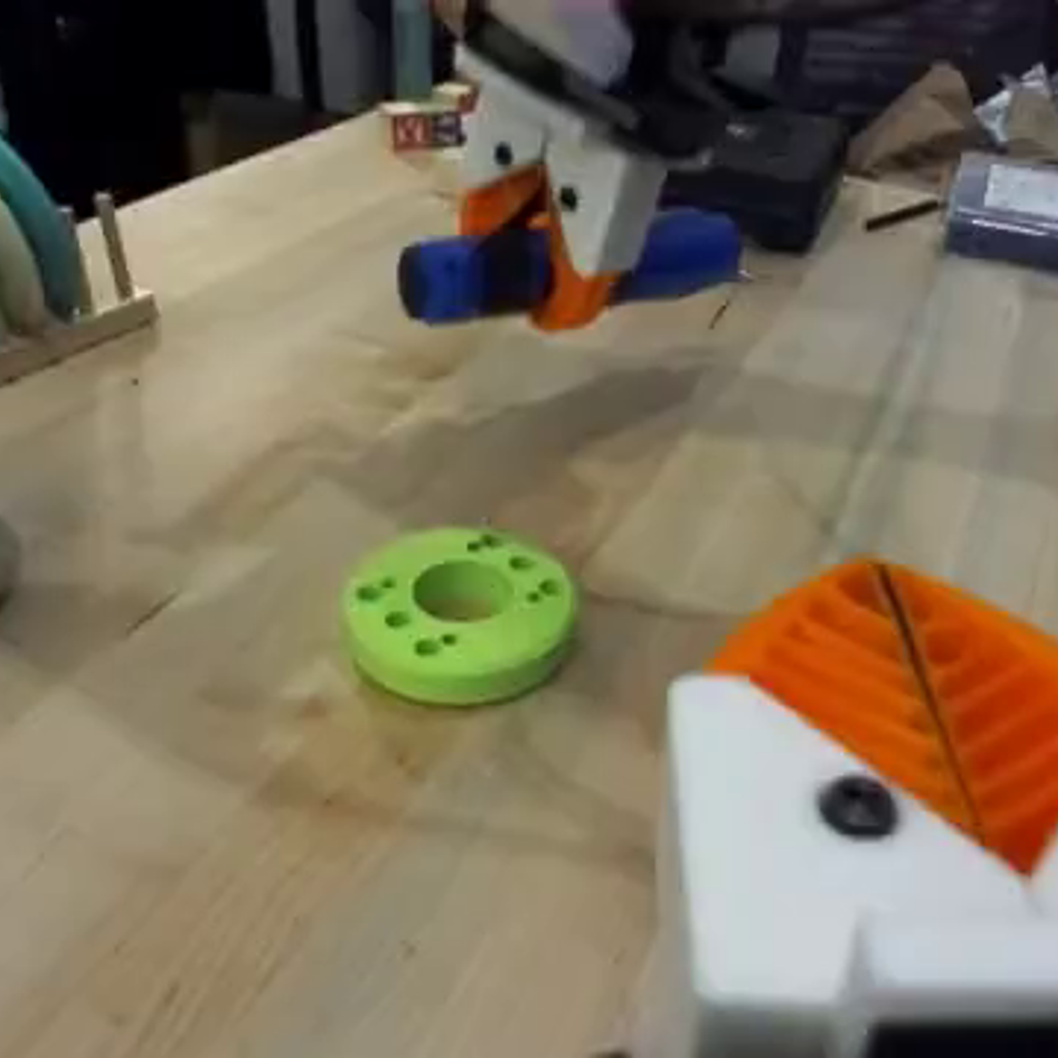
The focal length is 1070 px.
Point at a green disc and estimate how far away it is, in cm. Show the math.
Pixel: (459, 598)
Edges: (345, 617), (574, 617)
Apparent size = 574 - 345 = 229 px
Real size ~ 8.5 cm
Distance = focal length * real size / apparent size = 1070 * 8.5 / 229 = 39.7 cm
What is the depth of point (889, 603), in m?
0.160
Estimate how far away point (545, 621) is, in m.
0.400
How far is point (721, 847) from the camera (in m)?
0.111
